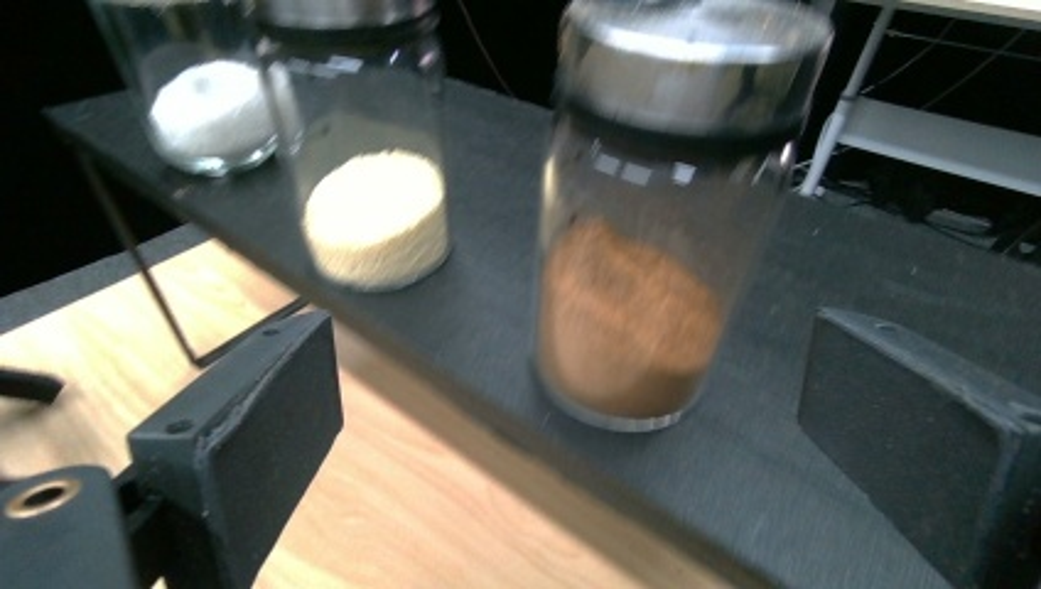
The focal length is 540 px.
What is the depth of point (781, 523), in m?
0.133
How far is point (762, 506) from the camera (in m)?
0.136
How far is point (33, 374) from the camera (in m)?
0.380
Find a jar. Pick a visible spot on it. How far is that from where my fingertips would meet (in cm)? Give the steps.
Where the fingertips would meet: pixel (561, 325), depth ≈ 11.2 cm
Jar: pixel (349, 52), depth ≈ 15.9 cm
Ahead = object depth - fingertip depth = 15.9 - 11.2 = 4.7 cm
Right of the fingertips ≈ -6.0 cm
Down from the fingertips ≈ -7.9 cm
Total distance = √(ahead² + right² + down²) = √(4.7² + (-6.0)² + (-7.9)²) = 11.0 cm
